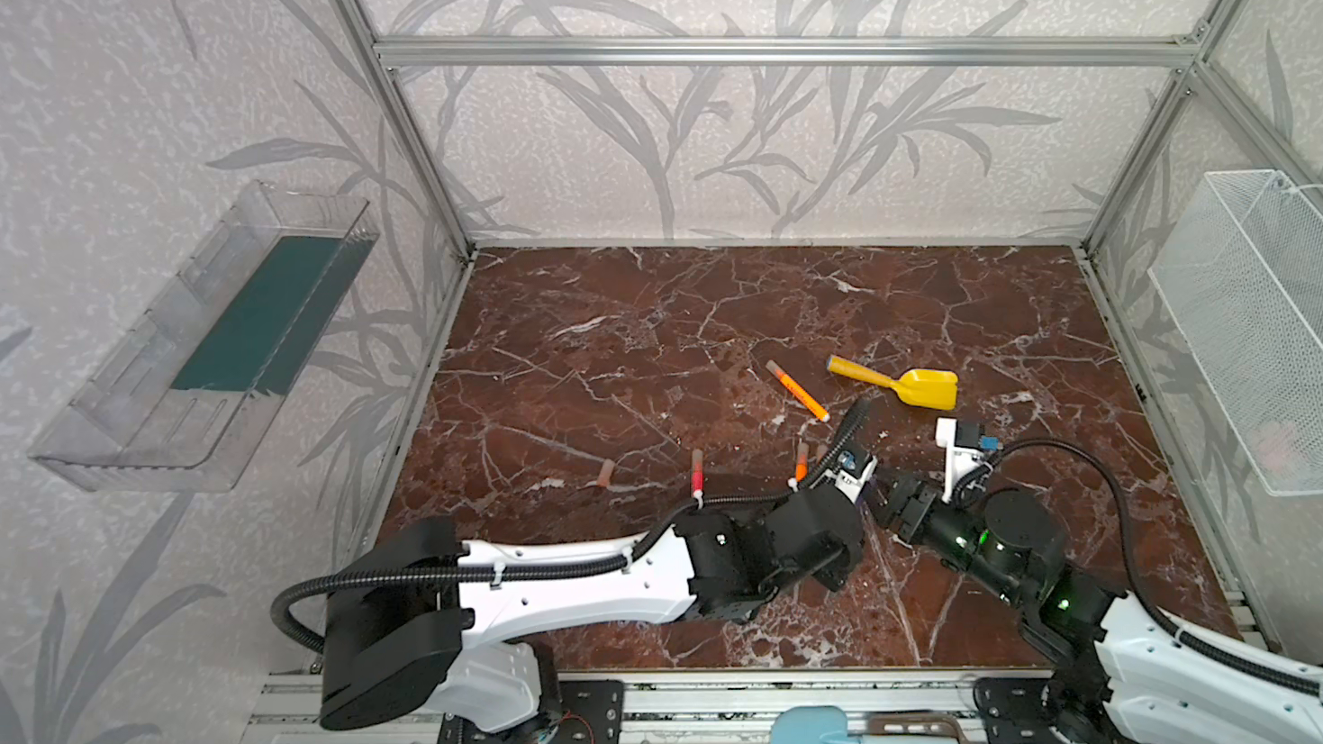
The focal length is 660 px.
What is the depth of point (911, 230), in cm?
126.9
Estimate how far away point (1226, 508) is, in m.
0.950
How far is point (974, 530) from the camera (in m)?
0.682
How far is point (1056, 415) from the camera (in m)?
1.010
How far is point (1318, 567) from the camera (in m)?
0.796
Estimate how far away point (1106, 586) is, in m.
0.616
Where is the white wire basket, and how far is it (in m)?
(1318, 374), 0.646 m
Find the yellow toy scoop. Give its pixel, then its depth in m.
(924, 387), 1.035 m
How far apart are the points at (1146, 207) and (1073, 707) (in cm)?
83.1
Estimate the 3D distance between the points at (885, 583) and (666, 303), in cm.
56.6
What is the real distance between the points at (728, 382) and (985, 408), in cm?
40.0
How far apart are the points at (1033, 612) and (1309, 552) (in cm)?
45.8
